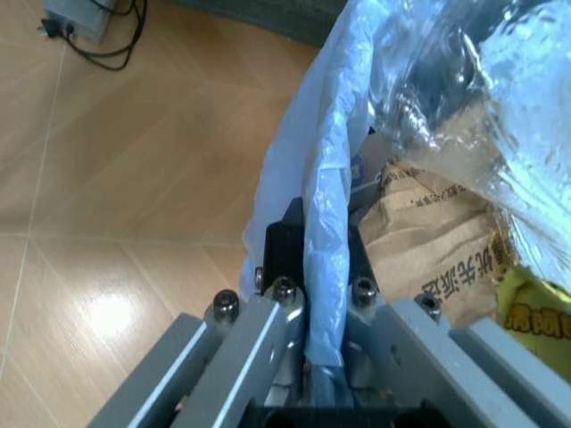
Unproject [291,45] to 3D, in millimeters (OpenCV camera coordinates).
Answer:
(28, -455, 1036)

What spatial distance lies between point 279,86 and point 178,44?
33.6 cm

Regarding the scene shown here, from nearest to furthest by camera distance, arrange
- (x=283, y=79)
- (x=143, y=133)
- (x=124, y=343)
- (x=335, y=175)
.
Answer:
(x=335, y=175) < (x=124, y=343) < (x=143, y=133) < (x=283, y=79)

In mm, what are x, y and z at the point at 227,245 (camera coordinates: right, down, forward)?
(-158, 65, 824)

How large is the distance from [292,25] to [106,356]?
0.934 meters

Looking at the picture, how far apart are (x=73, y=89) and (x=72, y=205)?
254 mm

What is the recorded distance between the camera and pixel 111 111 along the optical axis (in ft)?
2.667

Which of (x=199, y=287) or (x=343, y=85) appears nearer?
(x=343, y=85)

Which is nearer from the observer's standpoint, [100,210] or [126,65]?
[100,210]

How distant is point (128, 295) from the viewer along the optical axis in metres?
0.728

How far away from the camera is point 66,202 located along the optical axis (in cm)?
73.5

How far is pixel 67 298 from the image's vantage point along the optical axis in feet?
2.270

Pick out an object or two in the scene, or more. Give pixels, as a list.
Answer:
- blue bag (321,222)

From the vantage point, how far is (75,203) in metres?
0.740

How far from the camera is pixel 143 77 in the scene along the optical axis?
0.860 metres

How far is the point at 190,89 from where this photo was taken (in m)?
0.893

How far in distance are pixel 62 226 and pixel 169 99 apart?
0.381 meters

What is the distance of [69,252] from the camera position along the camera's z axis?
713 mm
